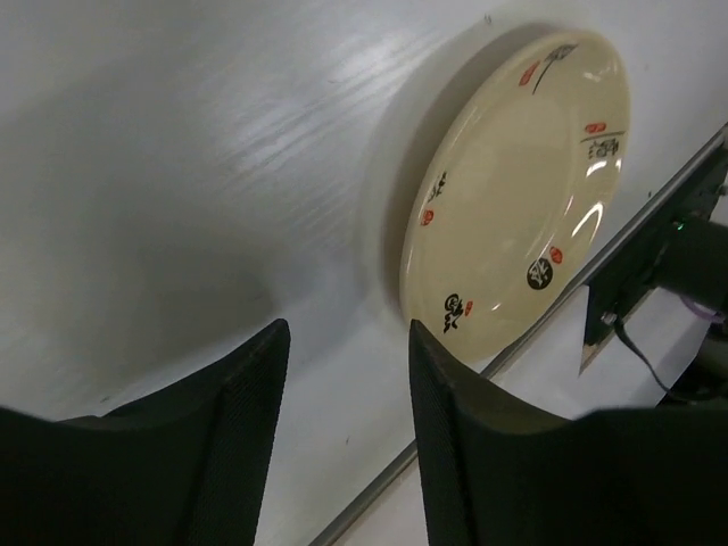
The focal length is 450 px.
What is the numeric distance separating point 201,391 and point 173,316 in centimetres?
5.3

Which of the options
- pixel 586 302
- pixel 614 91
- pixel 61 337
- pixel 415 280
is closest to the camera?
pixel 61 337

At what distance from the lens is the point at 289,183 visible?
135 millimetres

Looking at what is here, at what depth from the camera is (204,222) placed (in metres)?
0.124

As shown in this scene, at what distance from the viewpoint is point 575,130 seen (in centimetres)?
21.4

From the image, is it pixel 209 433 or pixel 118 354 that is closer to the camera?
pixel 209 433

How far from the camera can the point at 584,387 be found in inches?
16.65

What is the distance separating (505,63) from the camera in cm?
15.5

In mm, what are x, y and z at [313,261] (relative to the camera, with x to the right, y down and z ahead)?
(-17, -6, 154)

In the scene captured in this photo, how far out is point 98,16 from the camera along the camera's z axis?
0.090 metres

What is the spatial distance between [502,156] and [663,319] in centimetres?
43.5

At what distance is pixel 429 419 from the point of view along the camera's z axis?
94 millimetres

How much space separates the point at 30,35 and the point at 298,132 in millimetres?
63

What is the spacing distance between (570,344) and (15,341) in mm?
340

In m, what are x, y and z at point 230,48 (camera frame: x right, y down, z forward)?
(-0.033, -0.056, 0.108)

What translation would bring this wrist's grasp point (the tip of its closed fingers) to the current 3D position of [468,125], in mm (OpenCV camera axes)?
(42, -69, 6)

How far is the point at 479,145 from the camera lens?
17.7 cm

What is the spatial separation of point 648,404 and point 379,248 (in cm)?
74.2

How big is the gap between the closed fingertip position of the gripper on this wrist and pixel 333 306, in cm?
2.3

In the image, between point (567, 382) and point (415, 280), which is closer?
point (415, 280)

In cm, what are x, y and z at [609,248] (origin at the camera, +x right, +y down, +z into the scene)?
(17.6, -2.1, 31.9)

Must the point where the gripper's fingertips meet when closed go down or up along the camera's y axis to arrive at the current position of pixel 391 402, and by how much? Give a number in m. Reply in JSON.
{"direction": "down", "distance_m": 0.048}

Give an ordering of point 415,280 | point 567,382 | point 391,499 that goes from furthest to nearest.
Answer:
point 567,382, point 391,499, point 415,280

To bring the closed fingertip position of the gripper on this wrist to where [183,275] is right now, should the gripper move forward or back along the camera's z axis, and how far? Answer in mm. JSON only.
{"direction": "back", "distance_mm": 23}

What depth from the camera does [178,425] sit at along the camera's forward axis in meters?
0.062

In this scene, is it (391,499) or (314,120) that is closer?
(314,120)
